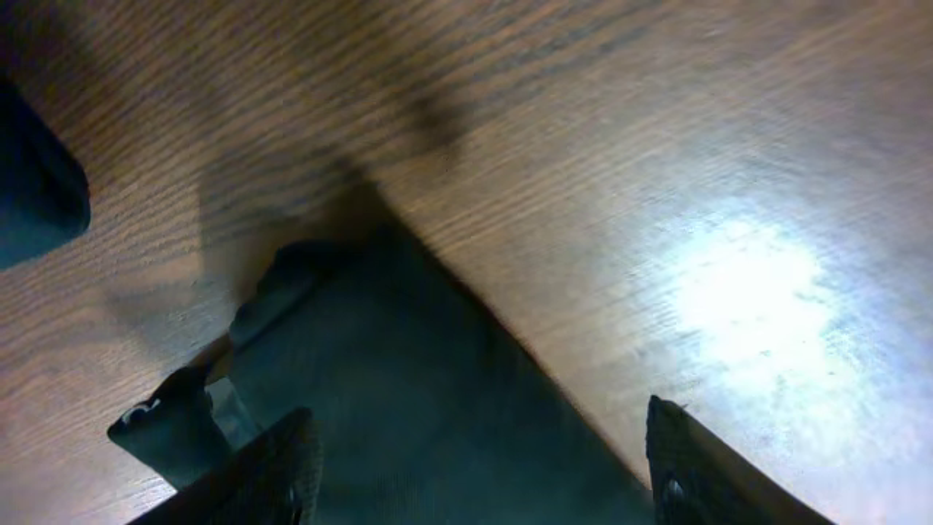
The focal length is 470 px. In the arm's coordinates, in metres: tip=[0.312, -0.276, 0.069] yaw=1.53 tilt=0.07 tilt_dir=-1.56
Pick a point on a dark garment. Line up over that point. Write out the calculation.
Dark garment: pixel (44, 183)
Where the gripper would land: (480, 265)
Error right in the picture: about -0.135 m
Error up in the picture: about 0.033 m
Picture right, in the arm's axes = (cos(yaw), sin(yaw)) = (cos(1.53), sin(1.53)) = (0.041, 0.999)
Picture up, in the arm's axes = (-sin(yaw), cos(yaw)) = (-0.999, 0.041)
Move = error right * picture right + error up * picture up = -0.135 * (0.041, 0.999) + 0.033 * (-0.999, 0.041) = (-0.039, -0.134) m
Target = tip + move = (0.312, -0.276) + (-0.039, -0.134) = (0.273, -0.410) m
Distance to move = sqrt((-0.039)^2 + (-0.134)^2) = 0.140 m
Lined up before moving (within 0.02 m)? 0.140 >= 0.02, so no
